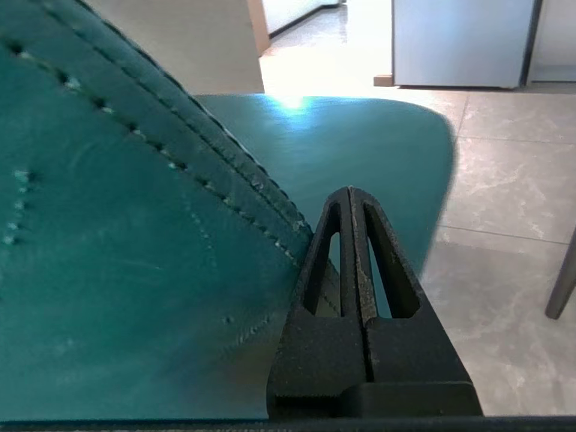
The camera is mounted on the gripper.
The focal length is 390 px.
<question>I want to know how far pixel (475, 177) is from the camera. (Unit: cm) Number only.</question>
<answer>134.6</answer>
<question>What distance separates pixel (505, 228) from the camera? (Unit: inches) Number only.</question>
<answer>44.0</answer>
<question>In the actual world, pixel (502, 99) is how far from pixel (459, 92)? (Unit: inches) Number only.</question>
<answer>8.8</answer>
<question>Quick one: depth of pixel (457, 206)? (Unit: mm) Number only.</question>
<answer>1239</answer>
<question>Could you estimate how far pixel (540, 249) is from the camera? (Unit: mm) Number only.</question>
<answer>1035</answer>
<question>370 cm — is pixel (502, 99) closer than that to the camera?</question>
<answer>Yes.</answer>
